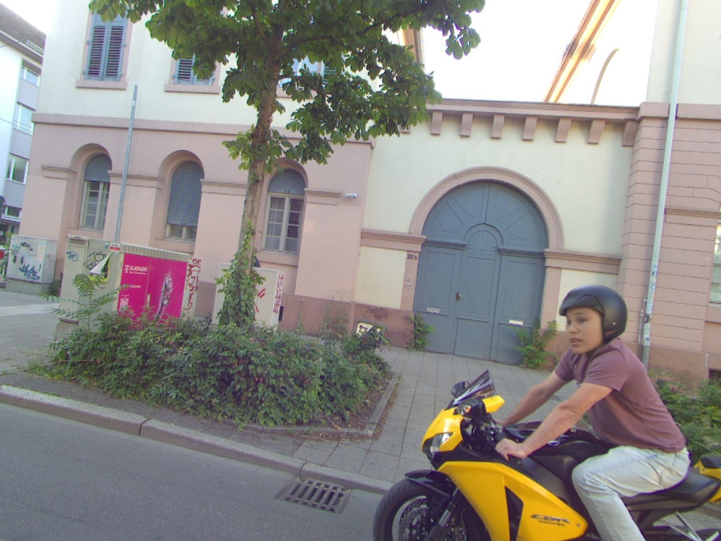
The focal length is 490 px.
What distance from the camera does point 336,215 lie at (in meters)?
11.2

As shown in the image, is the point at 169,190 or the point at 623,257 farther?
the point at 169,190

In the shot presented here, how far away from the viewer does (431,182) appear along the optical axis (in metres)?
11.3

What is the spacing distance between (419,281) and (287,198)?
3738 mm

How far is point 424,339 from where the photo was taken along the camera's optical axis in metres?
11.2

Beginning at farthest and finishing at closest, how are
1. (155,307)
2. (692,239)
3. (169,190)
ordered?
(169,190) → (692,239) → (155,307)

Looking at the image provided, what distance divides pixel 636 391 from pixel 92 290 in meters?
5.12

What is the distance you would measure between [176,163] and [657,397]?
12000 mm

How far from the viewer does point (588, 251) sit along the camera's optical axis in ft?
35.0

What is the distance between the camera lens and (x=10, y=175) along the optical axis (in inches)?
961

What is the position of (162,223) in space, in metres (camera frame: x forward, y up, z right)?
(12.24, 1.16, -5.09)

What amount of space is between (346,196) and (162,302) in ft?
17.2

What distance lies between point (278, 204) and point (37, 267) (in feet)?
20.7

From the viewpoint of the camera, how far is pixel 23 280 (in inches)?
471

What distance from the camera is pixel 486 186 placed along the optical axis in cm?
1133

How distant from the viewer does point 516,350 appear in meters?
11.0

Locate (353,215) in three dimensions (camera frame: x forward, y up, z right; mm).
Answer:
(11116, 1206, -161)

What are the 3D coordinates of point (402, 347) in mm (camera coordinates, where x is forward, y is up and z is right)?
(11127, -1685, 929)

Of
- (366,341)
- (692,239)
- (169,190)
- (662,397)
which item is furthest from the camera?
(169,190)

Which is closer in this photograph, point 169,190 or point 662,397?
point 662,397

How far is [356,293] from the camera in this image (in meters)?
11.4

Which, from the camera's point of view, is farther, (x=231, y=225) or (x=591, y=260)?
(x=231, y=225)

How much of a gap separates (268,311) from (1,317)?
4.81 metres
